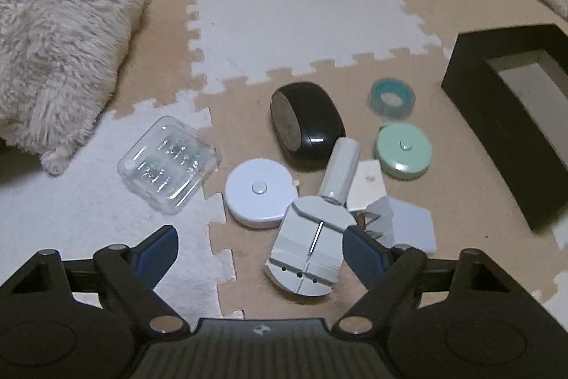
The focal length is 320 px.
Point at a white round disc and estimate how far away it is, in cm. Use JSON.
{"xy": [260, 190], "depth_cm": 23.1}
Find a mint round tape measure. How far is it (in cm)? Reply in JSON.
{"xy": [403, 149], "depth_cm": 24.0}
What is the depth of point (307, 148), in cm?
23.8
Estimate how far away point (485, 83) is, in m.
0.221
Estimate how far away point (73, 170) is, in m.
0.280
